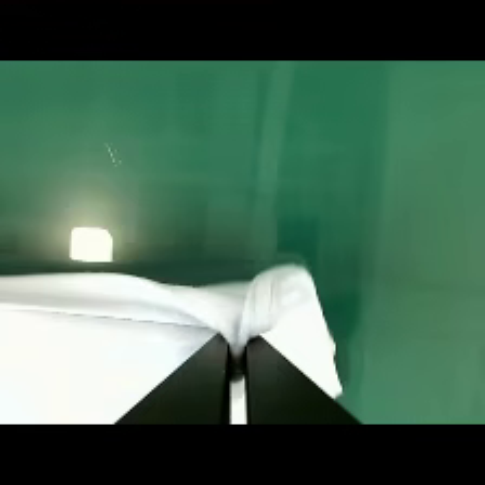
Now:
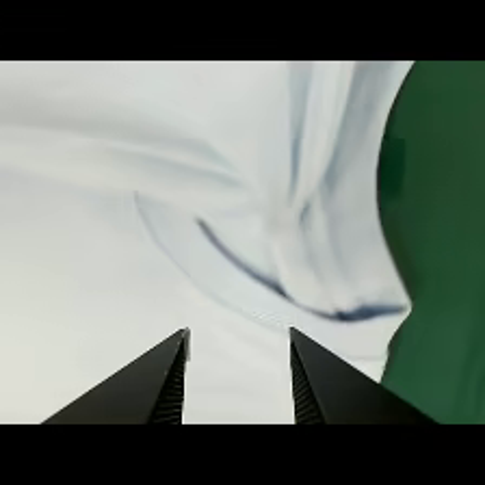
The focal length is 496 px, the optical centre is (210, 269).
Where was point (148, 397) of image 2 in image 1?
on the gripper
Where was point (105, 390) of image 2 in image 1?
on the gripper
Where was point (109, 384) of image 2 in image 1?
on the gripper
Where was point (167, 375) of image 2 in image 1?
on the gripper
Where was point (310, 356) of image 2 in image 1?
on the gripper
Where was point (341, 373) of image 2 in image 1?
on the gripper
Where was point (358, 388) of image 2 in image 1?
on the gripper
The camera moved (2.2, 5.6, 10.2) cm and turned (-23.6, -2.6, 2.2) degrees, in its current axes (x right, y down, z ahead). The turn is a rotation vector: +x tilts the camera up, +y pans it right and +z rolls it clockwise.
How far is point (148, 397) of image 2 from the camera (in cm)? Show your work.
Same point in image 1: it moves with the camera, so can't triangulate
Depth ≈ 11.8 cm
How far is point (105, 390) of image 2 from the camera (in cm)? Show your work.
Same point in image 1: it moves with the camera, so can't triangulate
Depth ≈ 11.9 cm
